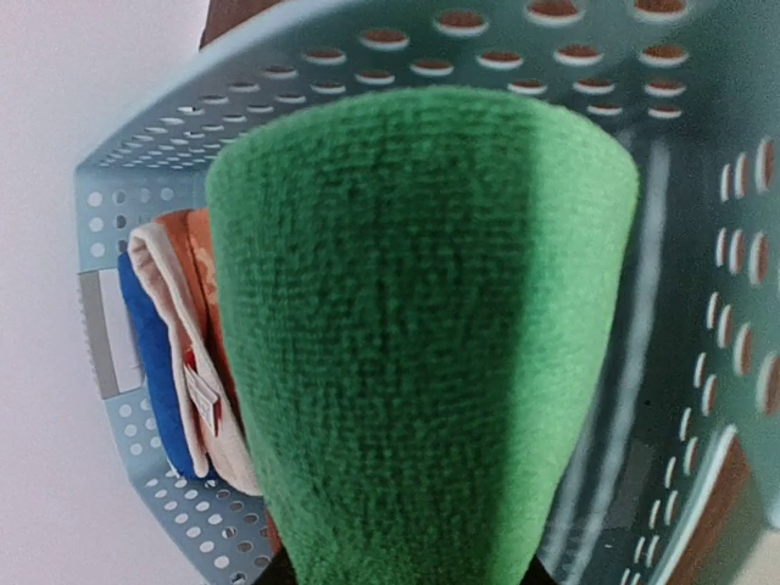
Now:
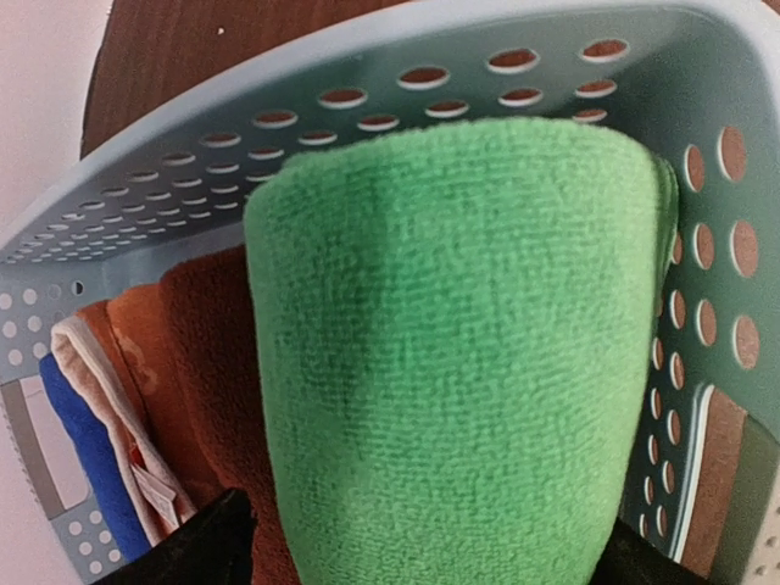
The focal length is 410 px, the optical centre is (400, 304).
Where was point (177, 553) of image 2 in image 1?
on the gripper
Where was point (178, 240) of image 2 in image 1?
hidden
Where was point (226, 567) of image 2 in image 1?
on the gripper
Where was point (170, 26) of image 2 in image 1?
out of view
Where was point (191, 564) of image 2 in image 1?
on the gripper
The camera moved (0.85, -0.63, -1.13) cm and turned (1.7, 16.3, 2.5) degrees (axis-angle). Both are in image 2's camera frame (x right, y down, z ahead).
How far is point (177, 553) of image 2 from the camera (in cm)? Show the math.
In image 1: it moves with the camera, so can't triangulate
Depth by eye: about 6.1 cm
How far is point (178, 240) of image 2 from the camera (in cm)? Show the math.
In image 1: hidden, so can't triangulate
Depth by eye: about 16.9 cm
